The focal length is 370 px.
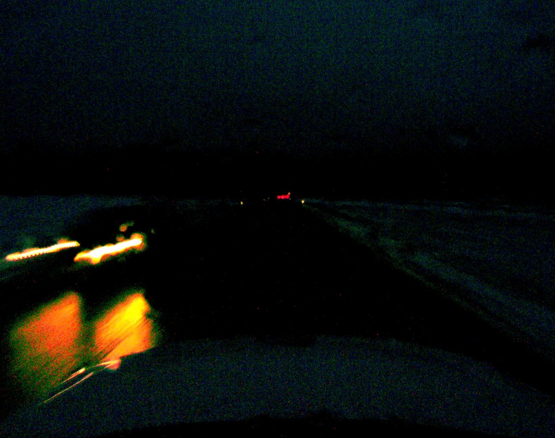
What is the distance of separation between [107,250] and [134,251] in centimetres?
55

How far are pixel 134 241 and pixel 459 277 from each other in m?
6.95

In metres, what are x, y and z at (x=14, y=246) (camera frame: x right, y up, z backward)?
(-8.90, -0.90, -12.81)

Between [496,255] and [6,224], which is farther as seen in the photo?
[6,224]

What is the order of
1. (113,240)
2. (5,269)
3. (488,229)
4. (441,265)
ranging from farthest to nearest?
(488,229), (5,269), (441,265), (113,240)

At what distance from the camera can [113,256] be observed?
8066mm

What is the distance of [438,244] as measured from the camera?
15.0 m

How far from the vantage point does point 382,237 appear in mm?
14388

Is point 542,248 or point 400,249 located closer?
point 400,249

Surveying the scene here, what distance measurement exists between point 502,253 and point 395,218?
21.4 m

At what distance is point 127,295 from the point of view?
6127 mm

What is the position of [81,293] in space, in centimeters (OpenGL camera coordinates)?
(-407, -151, -793)

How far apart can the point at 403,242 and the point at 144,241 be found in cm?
934

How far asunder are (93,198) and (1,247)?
22.3 feet

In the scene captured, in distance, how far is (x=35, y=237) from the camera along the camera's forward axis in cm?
1484

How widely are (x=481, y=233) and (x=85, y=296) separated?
896 inches

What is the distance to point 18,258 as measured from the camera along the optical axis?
11.3m

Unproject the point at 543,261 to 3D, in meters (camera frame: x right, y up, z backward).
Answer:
(8.89, -1.39, -12.46)

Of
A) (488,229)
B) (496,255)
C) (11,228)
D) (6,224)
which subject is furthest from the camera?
(488,229)

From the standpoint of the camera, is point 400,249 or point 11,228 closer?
point 400,249

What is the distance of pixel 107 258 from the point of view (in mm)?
8044

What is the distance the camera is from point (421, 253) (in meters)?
11.1

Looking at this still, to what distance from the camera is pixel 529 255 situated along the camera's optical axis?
45.3ft
